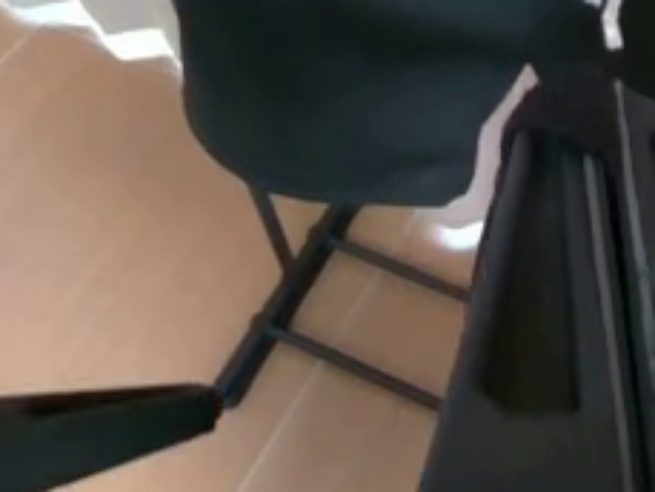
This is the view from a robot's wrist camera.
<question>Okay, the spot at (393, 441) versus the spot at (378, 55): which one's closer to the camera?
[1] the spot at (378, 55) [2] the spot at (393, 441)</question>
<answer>[1]</answer>
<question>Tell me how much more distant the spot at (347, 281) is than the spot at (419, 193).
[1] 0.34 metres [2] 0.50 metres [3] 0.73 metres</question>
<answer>[3]</answer>
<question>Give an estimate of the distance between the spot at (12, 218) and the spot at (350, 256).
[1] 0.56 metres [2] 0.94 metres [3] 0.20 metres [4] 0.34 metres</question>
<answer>[1]</answer>
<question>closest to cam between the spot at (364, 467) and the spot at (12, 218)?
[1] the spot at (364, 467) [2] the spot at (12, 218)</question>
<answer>[1]</answer>
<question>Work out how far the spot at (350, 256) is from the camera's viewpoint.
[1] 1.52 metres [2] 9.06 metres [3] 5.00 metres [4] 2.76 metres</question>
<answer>[1]</answer>
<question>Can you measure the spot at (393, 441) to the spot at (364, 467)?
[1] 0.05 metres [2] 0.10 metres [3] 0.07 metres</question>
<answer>[1]</answer>
